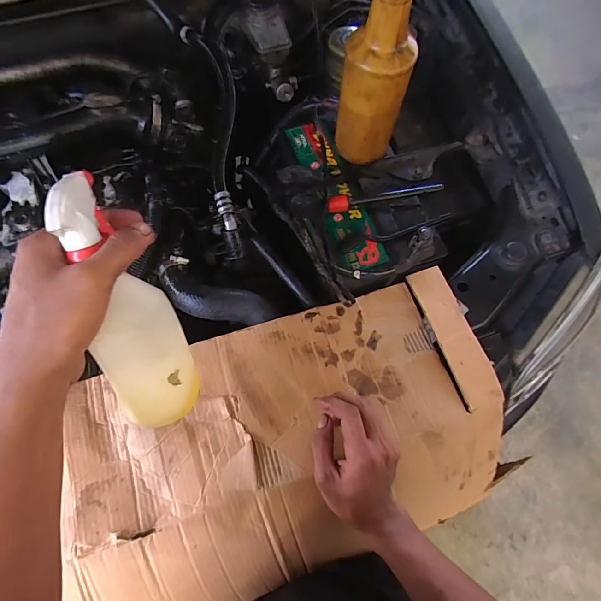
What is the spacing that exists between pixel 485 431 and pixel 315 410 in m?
0.233

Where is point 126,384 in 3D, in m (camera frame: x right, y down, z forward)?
(-0.141, 0.068, 0.289)

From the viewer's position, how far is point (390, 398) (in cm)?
45.4

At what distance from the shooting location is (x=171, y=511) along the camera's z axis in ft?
1.334

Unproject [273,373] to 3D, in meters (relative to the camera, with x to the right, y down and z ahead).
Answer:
(-0.035, 0.093, 0.458)

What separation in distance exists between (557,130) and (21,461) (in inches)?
28.54

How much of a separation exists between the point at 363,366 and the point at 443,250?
20.8 centimetres

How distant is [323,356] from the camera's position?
0.469 metres

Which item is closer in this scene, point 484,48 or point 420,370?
point 420,370

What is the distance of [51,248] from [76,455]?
0.287 m

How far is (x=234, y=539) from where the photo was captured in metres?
0.415

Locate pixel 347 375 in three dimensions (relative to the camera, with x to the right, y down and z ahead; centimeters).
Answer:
(6.1, 9.7, 46.4)

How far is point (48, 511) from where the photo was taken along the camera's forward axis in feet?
0.818

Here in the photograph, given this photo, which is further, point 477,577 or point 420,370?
point 477,577

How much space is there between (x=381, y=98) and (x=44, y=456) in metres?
0.497

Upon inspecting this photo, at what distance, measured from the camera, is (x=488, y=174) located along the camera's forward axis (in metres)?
0.572

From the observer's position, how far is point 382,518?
38.7cm

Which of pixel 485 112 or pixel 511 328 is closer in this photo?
pixel 511 328

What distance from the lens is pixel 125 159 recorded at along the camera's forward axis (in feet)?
2.122

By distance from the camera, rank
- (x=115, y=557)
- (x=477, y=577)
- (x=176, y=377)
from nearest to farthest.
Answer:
(x=176, y=377), (x=115, y=557), (x=477, y=577)

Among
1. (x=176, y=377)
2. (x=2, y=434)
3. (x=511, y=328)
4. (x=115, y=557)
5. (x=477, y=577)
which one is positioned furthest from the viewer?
(x=477, y=577)

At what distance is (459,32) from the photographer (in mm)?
584

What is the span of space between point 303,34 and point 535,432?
64.86 inches
